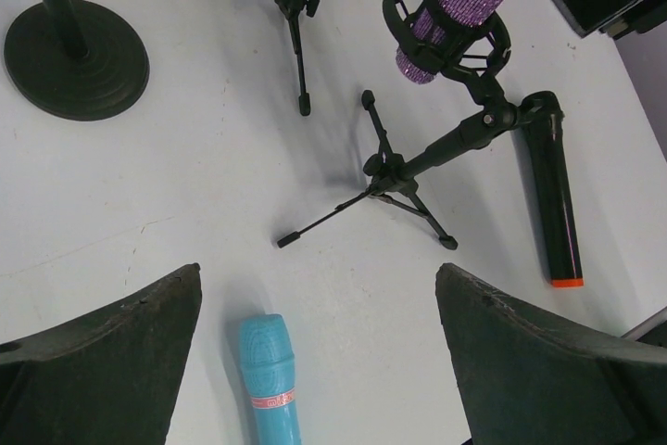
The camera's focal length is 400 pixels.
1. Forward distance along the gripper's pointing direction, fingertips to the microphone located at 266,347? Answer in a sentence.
Along where the gripper points, the separation between its tips and the microphone located at 266,347 is 4.8 centimetres.
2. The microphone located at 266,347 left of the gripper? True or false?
True.
